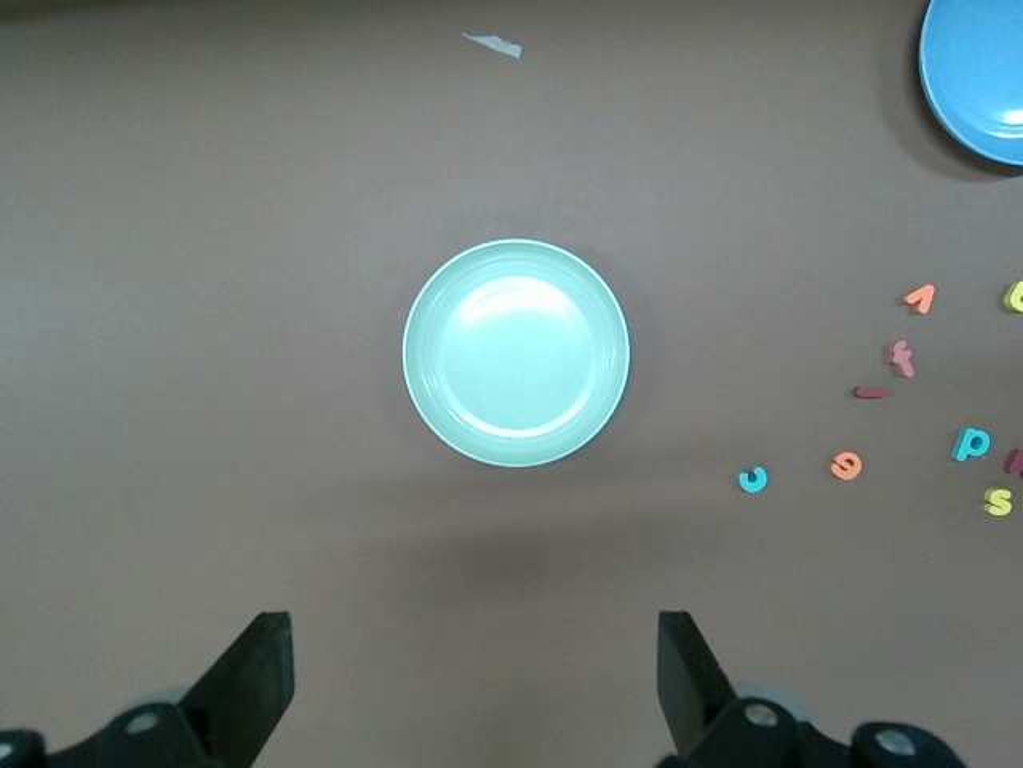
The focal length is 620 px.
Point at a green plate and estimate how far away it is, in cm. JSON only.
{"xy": [517, 335], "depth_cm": 55.3}
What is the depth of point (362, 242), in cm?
55.5
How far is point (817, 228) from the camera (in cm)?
54.5
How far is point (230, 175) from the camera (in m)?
0.552
